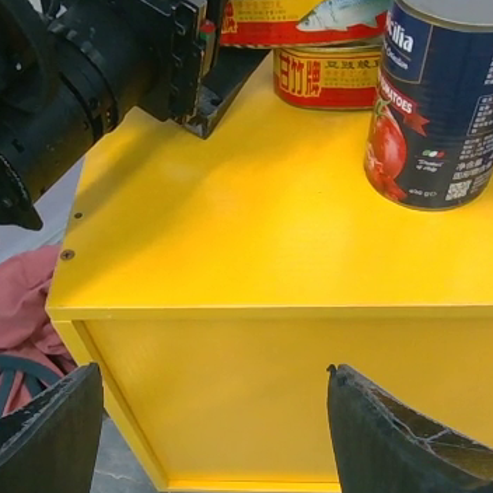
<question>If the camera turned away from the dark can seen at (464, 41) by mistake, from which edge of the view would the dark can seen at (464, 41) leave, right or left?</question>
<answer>right</answer>
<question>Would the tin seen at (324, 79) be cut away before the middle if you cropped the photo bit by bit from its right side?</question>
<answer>yes</answer>
